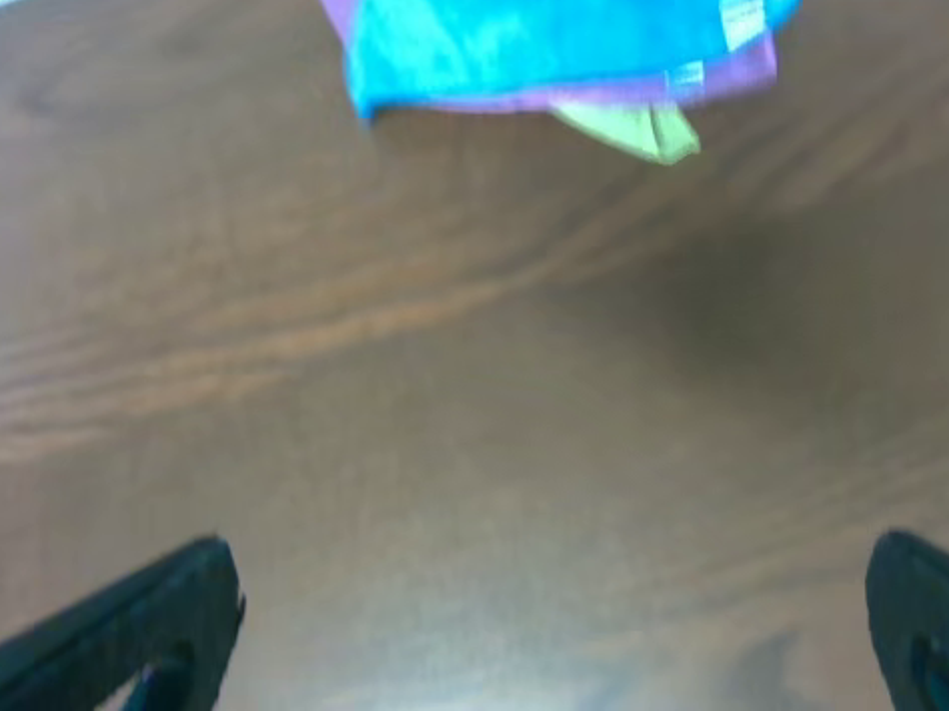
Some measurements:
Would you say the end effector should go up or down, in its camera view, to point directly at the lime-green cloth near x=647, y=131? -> Up.
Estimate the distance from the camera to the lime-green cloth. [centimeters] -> ~32.9 centimetres.
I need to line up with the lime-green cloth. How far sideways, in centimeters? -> 5.2 centimetres right.
